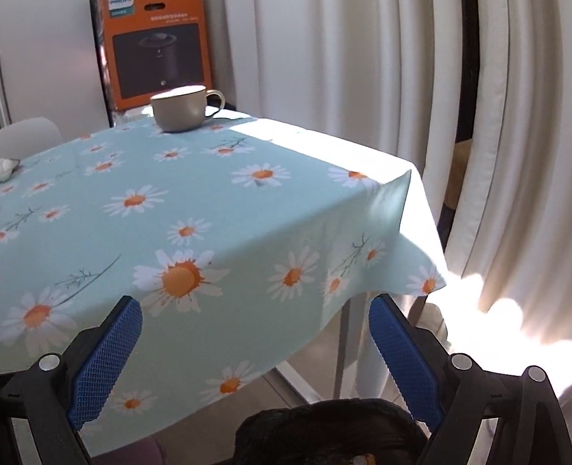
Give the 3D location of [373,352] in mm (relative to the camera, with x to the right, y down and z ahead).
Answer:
(153, 203, 481)

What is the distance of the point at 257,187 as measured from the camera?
288mm

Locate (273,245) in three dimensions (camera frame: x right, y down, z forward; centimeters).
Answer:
(-1.0, 1.0, 23.1)

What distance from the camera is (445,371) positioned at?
70mm

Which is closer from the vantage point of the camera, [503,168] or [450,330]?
[503,168]

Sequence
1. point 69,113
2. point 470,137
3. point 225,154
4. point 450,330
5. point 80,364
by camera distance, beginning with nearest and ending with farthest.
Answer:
point 80,364, point 225,154, point 470,137, point 450,330, point 69,113

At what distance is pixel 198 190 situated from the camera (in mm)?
288

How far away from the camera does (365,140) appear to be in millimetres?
775

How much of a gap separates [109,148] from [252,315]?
40.1 cm

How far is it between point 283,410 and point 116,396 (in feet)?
0.748

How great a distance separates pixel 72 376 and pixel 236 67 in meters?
1.243

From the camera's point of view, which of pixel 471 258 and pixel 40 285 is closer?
pixel 40 285

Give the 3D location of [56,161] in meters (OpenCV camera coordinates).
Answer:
(-0.413, -0.126, 0.431)

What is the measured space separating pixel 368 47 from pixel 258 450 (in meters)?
0.816

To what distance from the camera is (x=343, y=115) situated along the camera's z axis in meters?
0.761

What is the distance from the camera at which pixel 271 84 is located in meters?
0.940

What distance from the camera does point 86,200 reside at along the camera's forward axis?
28.4 cm

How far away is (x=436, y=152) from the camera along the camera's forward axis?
0.589 m

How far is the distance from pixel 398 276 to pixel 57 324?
370mm

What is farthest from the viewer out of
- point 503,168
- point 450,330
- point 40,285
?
point 450,330

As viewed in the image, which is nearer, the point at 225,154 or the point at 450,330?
the point at 225,154

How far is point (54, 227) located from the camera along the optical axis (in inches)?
9.33

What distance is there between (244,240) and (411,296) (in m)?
0.298
